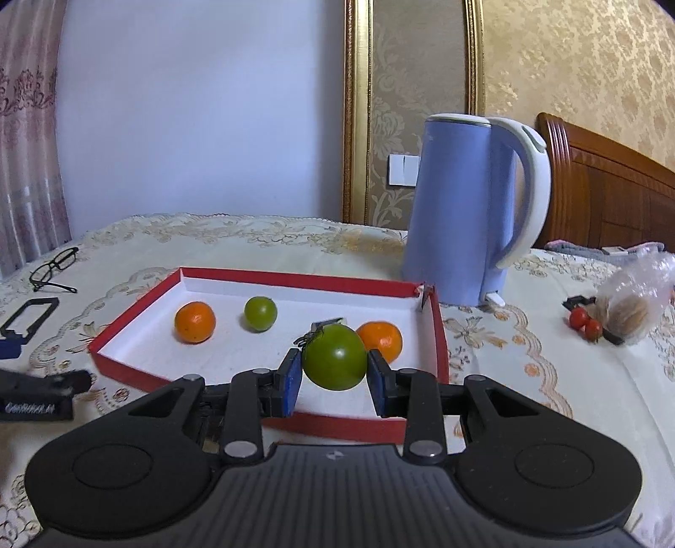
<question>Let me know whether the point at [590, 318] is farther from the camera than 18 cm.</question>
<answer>yep</answer>
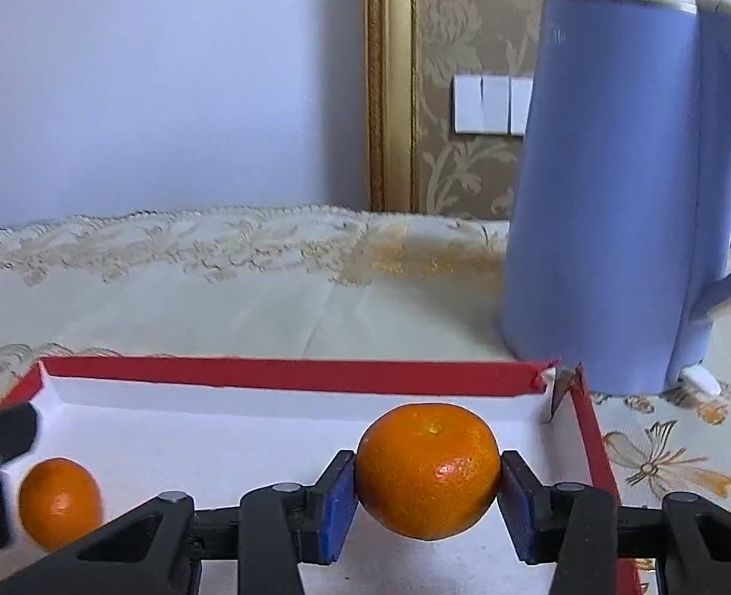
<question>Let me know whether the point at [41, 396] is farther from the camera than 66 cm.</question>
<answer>nope</answer>
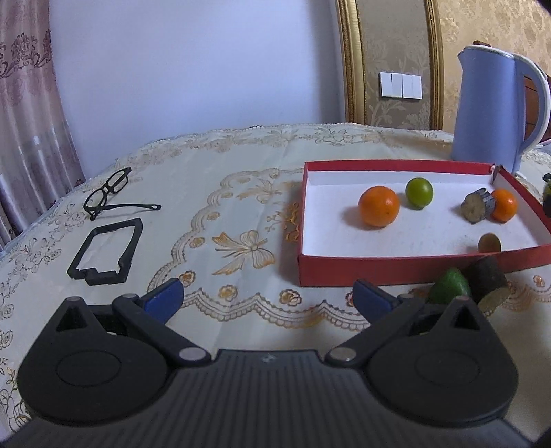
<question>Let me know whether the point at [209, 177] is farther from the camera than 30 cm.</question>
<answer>yep</answer>
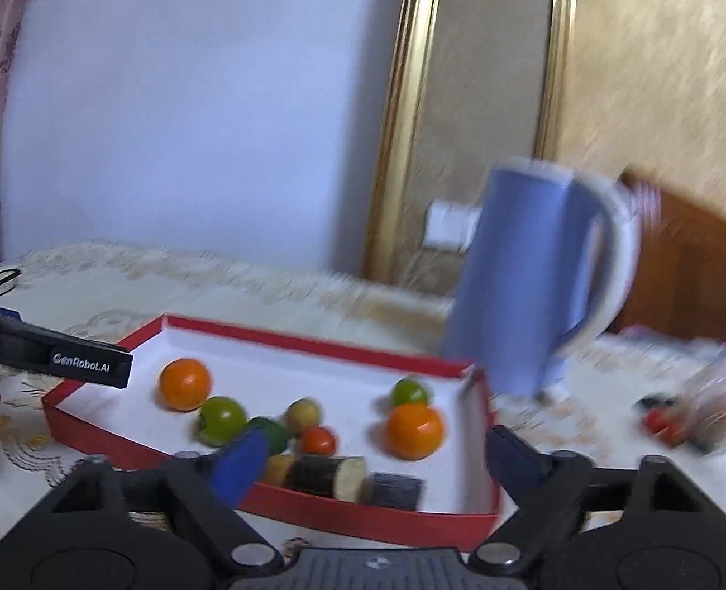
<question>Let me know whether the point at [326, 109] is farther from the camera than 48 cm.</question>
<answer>yep</answer>
